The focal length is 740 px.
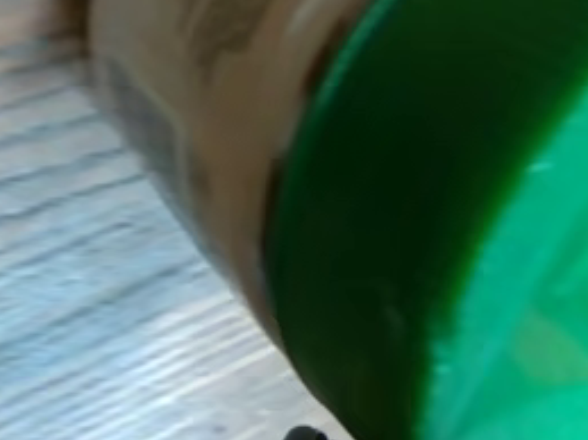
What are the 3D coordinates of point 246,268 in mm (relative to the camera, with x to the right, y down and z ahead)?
(-5, 5, 77)

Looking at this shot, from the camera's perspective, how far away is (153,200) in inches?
5.21

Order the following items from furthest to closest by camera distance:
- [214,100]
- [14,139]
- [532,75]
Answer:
1. [14,139]
2. [214,100]
3. [532,75]

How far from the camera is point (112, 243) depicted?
132mm

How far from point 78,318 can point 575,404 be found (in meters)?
0.09

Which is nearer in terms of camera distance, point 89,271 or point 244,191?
point 244,191

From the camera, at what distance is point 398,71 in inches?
2.41

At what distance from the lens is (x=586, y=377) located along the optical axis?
0.07m

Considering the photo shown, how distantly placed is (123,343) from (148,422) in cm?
2.4

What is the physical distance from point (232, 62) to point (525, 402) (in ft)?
0.14

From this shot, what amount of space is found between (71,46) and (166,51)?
1.23 inches

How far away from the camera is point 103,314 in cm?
13.9

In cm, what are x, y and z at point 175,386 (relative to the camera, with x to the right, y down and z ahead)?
(-2.4, 3.5, 15.7)

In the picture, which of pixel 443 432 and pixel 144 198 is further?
pixel 144 198

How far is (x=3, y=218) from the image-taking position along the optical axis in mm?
120

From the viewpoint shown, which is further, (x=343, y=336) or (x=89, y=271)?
(x=89, y=271)

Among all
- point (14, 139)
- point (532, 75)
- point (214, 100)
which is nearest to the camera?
point (532, 75)

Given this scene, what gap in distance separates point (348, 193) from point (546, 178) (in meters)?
0.02

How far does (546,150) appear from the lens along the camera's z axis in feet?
0.17

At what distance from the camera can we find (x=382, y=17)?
0.06 metres

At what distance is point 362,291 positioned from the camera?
6.2 centimetres

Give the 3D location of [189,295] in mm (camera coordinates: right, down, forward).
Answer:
(-20, 15, 147)
